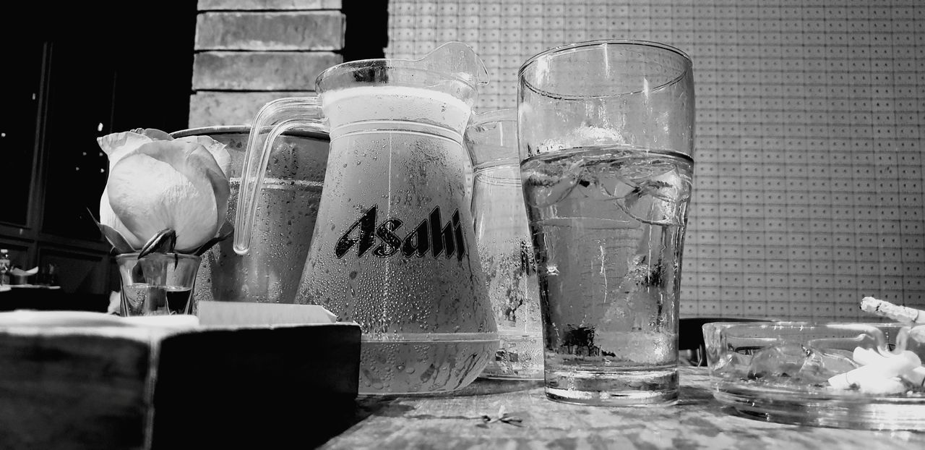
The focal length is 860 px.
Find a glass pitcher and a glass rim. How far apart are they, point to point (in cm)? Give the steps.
Glass pitcher: at (392, 215), depth ≈ 44.5 cm
Glass rim: at (606, 43), depth ≈ 43.1 cm
Gap across the image ≈ 13.9 cm
Depth gap = 44.5 − 43.1 = 1.4 cm
Straight-line distance = √(gap across the image² + depth gap²) = √(13.9² + 1.4²) = 14.0 cm
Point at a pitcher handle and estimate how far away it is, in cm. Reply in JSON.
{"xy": [261, 150], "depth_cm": 49.2}
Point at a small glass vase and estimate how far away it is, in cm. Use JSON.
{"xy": [157, 283], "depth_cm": 46.0}
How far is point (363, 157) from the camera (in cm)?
45.8
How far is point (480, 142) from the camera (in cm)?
56.1
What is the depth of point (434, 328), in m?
0.428
